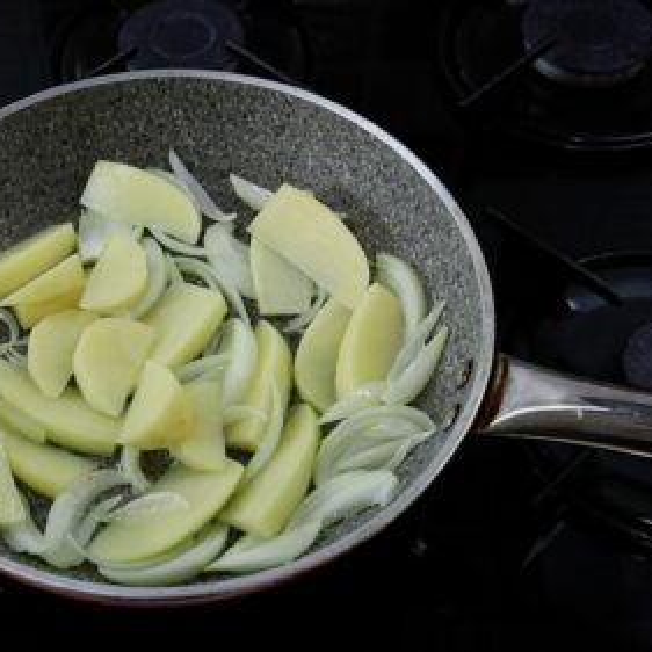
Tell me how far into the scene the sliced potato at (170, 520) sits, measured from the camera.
27 in.
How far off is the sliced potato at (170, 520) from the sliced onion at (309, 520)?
2 in.
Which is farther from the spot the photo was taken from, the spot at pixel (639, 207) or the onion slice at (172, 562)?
The spot at pixel (639, 207).
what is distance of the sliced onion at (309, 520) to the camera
27 in.
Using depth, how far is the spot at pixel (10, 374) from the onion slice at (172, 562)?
5 in.
